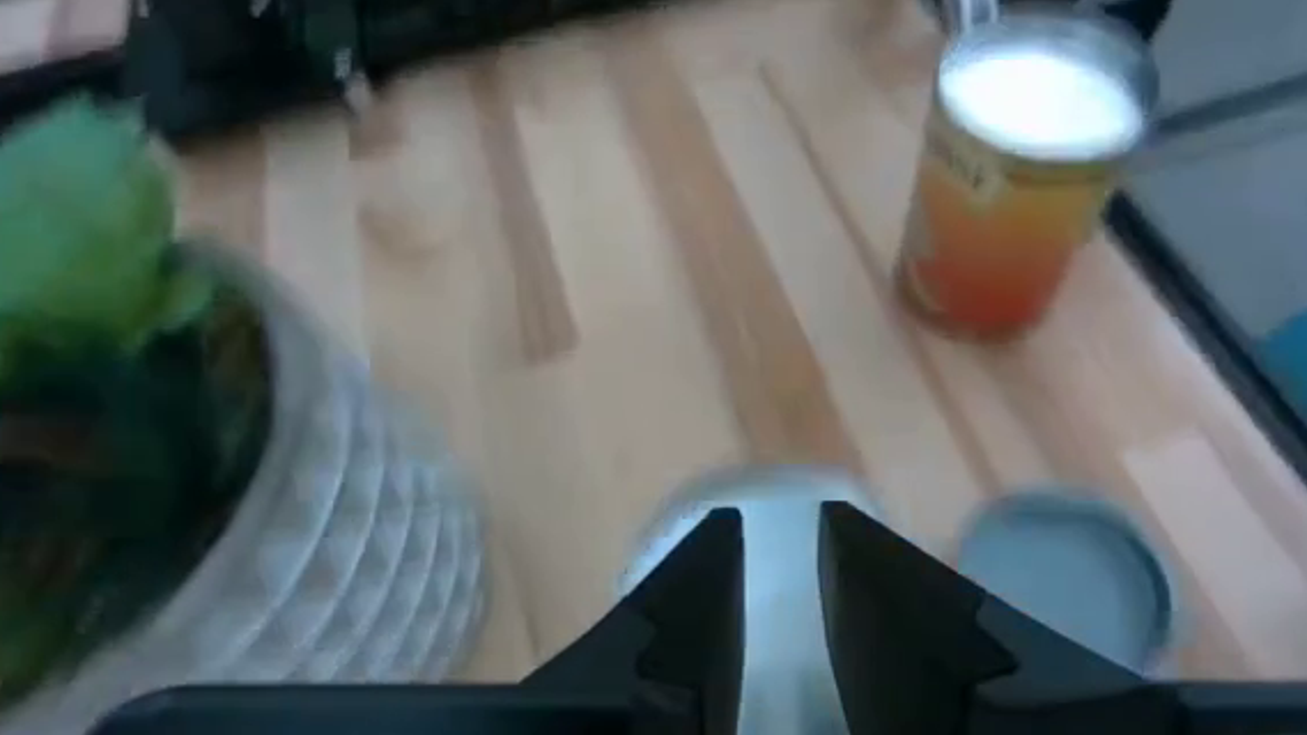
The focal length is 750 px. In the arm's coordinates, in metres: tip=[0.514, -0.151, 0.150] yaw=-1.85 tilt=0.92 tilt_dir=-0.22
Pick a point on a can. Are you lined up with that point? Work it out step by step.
Can: pixel (1046, 76)
Spot straight below the gripper: (780, 721)
Gap right in the image: about 0.093 m
Gap up in the image: about 0.168 m
Image right, in the arm's axes = (cos(yaw), sin(yaw)) = (cos(-1.85), sin(-1.85)) = (-0.276, -0.961)
Image up, in the arm's axes = (-sin(yaw), cos(yaw)) = (0.961, -0.276)
Move = gap right * image right + gap up * image up = 0.093 * (-0.276, -0.961) + 0.168 * (0.961, -0.276) = (0.136, -0.136) m
New position = tip + move = (0.514, -0.151) + (0.136, -0.136) = (0.650, -0.287) m
Distance to move = sqrt(0.136^2 + (-0.136)^2) = 0.192 m
Lined up (within 0.02 m)? 0.192 >= 0.02, so no
